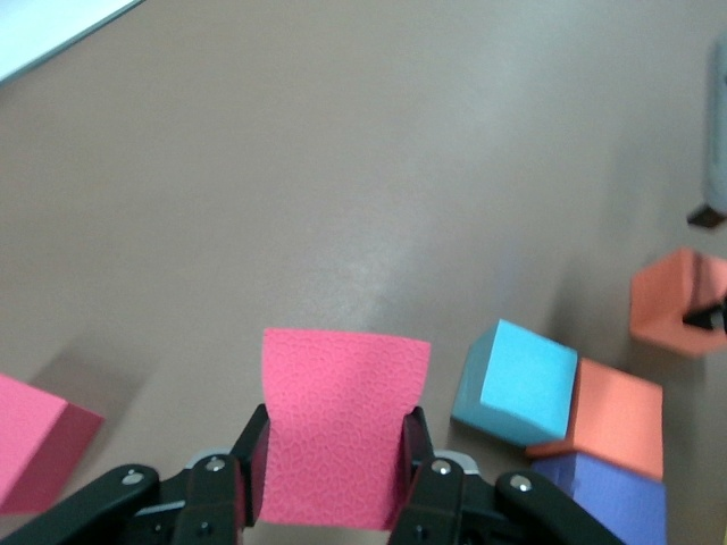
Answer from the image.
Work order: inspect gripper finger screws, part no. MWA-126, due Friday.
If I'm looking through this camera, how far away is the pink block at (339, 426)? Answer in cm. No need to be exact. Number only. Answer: 14
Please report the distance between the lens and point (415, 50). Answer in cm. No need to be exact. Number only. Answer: 51
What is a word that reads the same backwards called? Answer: A palindrome
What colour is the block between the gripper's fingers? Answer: The block between the gripper's fingers is pink.
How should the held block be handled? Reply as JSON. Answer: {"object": "held block", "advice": "Grip it gently by opposite sides, as it looks soft and could be squashed."}
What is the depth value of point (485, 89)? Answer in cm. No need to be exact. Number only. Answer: 49
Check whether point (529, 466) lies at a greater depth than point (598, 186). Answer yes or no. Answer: no
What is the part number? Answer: The part number is MWA-126.
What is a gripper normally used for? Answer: A gripper is normally used for grasping, holding and moving objects.
